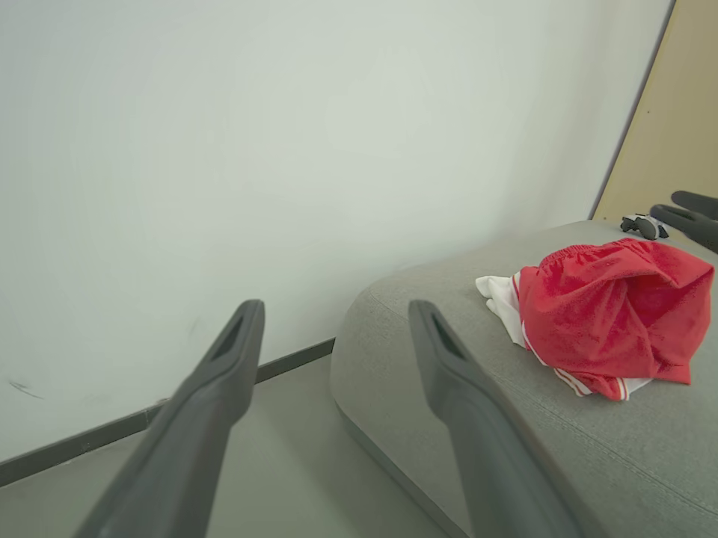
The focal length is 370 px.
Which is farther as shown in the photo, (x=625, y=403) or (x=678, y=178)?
(x=678, y=178)

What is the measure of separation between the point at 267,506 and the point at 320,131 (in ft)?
2.20

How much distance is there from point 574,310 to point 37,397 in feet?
2.53

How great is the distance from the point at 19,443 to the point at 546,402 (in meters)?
0.79

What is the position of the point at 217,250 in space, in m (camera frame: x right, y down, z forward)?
(-0.257, -0.032, 0.656)

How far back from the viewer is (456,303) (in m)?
0.55

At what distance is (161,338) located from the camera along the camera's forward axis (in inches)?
25.73

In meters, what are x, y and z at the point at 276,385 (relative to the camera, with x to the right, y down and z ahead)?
(-0.190, 0.271, 0.846)

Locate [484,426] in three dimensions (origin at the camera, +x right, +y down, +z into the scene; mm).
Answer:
(22, 28, 65)

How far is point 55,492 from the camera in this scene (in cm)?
55.8

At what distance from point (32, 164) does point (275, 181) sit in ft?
1.18

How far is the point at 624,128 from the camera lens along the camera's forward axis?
1.78 meters

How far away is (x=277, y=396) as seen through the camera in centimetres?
81.7

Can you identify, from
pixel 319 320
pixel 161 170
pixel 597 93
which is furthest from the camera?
pixel 597 93

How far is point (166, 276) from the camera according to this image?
0.61 metres

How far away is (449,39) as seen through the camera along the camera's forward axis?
811mm

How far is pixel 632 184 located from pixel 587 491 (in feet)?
6.22

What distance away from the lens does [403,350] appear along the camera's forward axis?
0.54 meters

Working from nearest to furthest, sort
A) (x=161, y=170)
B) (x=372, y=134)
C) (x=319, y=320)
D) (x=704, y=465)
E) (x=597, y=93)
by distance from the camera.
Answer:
(x=704, y=465) → (x=161, y=170) → (x=372, y=134) → (x=319, y=320) → (x=597, y=93)

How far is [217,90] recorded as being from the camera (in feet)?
1.79

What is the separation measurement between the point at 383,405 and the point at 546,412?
238 millimetres

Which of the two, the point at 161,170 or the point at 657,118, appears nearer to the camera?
the point at 161,170
